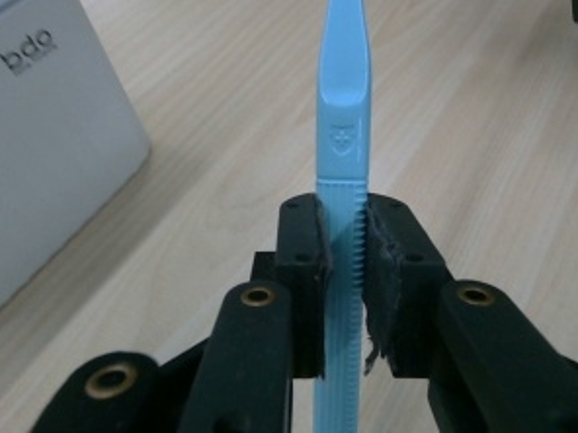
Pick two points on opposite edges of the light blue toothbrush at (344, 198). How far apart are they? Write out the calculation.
Physical size ≈ 1.1 cm
Opposite edges: (317, 198), (366, 199)
Size in the image = √((366 - 317)² + (199 - 198)²) = 49 px
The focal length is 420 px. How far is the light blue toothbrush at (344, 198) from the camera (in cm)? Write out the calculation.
Distance from the camera = focal length · physical size / size in the image = 420 · 1.1 / 49 = 9.4 cm
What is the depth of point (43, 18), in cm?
15.4
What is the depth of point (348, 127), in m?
0.09
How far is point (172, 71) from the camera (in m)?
0.30
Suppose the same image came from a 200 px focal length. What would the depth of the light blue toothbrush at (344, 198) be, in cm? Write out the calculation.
Distance from the camera = focal length · physical size / size in the image = 200 · 1.1 / 49 = 4.5 cm
